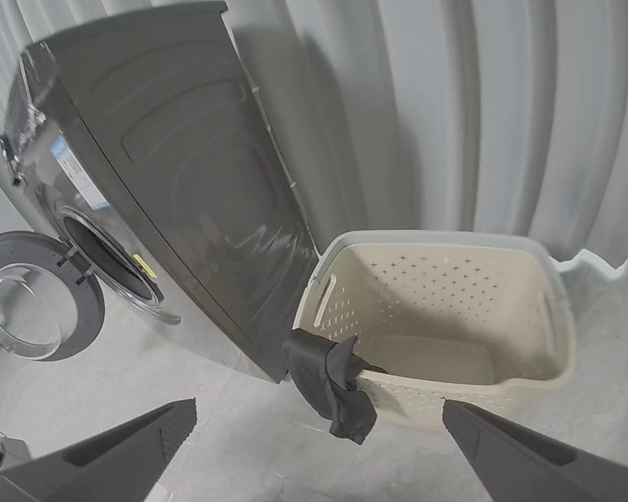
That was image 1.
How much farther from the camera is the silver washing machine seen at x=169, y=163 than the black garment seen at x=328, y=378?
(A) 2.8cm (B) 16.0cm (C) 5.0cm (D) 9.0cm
C

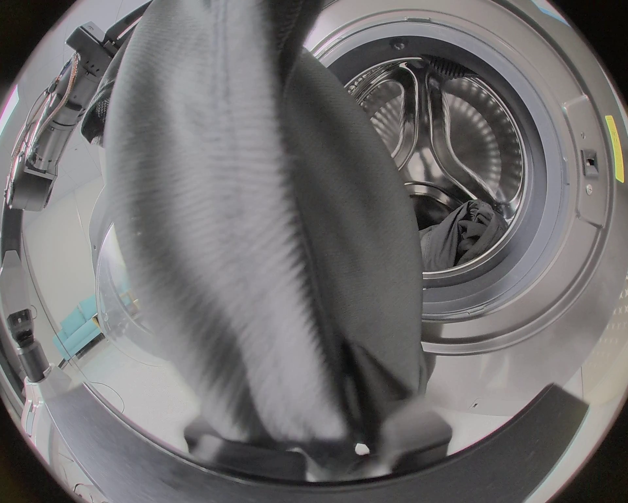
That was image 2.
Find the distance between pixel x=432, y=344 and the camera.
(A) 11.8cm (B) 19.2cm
B

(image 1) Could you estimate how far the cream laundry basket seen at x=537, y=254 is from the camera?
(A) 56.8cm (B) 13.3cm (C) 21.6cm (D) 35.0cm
D

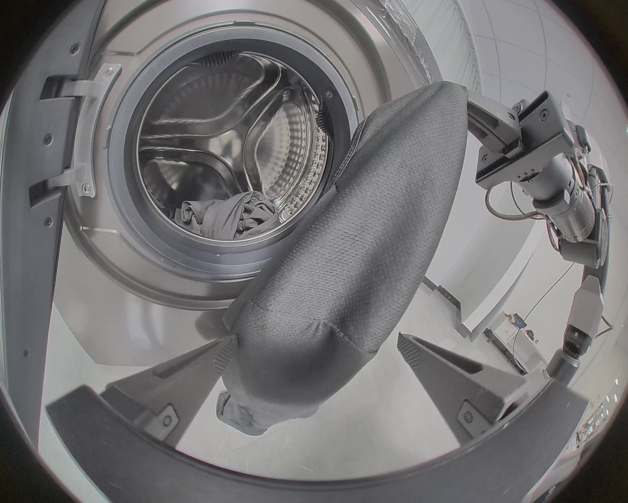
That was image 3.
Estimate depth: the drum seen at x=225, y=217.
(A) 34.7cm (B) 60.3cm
A

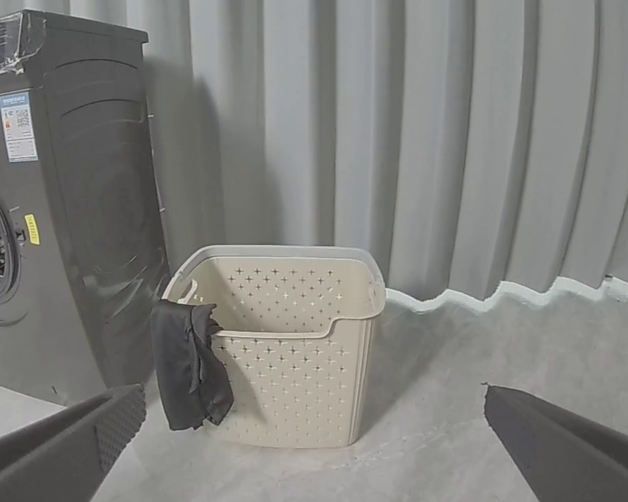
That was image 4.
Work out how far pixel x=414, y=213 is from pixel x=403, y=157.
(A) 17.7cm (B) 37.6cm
A

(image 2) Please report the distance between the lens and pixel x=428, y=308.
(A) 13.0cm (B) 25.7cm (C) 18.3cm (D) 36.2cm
C

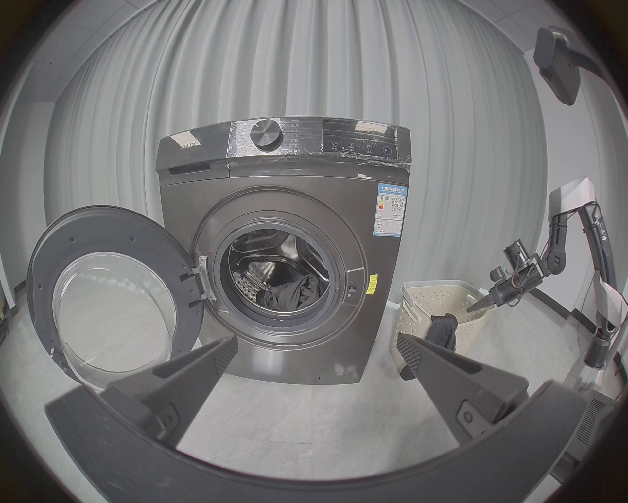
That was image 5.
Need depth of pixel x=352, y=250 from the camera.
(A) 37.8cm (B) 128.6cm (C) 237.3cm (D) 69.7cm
A

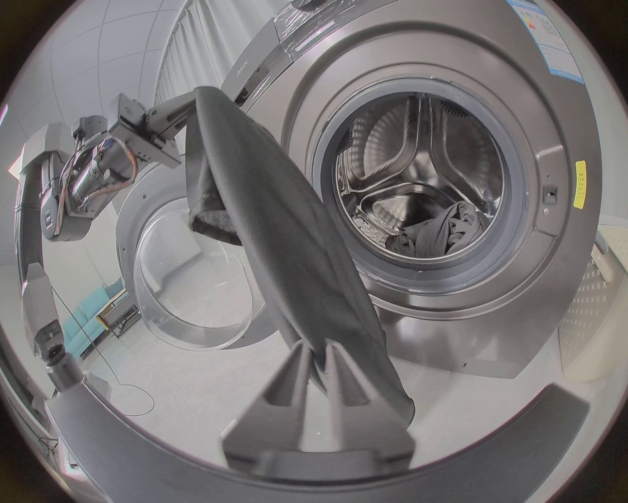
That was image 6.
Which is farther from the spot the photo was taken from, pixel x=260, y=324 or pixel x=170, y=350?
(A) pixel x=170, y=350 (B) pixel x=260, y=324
A

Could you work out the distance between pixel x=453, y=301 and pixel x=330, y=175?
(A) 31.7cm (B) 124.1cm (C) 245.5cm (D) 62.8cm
A

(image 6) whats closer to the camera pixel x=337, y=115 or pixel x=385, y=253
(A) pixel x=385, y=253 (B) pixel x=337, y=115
B

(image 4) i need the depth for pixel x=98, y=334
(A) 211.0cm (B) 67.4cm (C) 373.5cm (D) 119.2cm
B

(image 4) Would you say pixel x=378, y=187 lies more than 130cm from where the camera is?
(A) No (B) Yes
A

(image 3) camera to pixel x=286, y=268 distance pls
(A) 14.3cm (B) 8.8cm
B

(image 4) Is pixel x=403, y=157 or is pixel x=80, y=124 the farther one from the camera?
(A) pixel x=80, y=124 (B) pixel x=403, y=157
B

